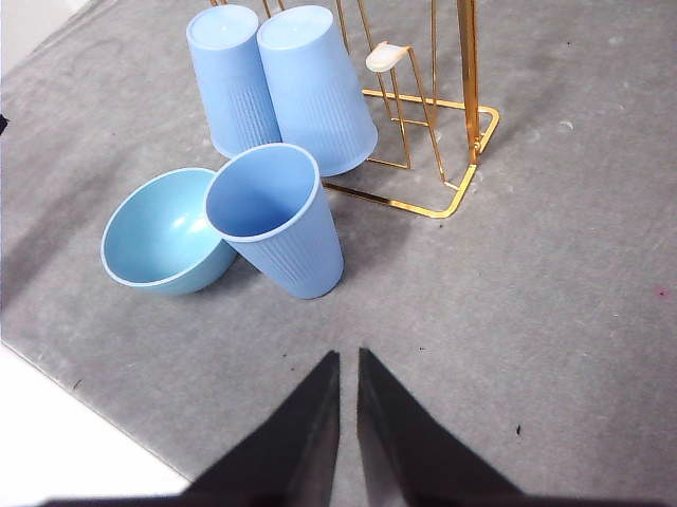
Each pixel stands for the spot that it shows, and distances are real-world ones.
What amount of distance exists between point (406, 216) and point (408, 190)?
28mm

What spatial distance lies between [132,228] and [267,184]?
0.150 metres

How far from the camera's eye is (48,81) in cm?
71.4

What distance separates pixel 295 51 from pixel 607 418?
305 mm

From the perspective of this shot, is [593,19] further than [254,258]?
Yes

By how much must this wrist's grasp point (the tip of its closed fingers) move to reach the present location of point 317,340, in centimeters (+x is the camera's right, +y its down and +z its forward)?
(-2.3, 3.8, 24.2)

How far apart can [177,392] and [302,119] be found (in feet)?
0.762

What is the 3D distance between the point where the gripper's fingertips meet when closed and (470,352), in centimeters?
22.6

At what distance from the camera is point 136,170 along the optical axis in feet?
1.769

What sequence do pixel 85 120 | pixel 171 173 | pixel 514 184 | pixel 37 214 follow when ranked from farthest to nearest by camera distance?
pixel 85 120
pixel 37 214
pixel 171 173
pixel 514 184

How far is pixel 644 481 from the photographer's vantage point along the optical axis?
264 mm

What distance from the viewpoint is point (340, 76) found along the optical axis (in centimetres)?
34.5

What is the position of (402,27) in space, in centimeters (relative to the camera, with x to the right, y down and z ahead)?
(6.4, -25.9, 55.3)

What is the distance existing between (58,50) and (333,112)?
2.120 ft

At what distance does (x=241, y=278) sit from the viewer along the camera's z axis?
41.7 centimetres

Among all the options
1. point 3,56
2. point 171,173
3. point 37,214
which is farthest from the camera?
point 3,56

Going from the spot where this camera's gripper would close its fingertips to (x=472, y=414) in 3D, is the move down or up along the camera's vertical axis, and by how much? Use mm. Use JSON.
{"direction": "down", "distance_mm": 75}

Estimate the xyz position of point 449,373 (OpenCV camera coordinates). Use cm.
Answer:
(6.9, 8.3, 32.5)

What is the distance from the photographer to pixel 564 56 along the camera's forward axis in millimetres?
456

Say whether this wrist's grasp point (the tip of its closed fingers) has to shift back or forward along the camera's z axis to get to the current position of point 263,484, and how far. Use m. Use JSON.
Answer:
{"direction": "back", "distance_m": 0.054}

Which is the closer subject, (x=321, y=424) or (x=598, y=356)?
(x=321, y=424)

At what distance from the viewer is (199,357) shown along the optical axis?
385 mm

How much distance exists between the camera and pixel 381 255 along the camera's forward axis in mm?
392

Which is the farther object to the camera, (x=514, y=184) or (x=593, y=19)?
(x=593, y=19)

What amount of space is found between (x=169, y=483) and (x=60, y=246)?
296 millimetres

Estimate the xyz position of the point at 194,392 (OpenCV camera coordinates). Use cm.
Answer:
(-11.8, 10.9, 36.9)

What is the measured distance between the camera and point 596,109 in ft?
1.353
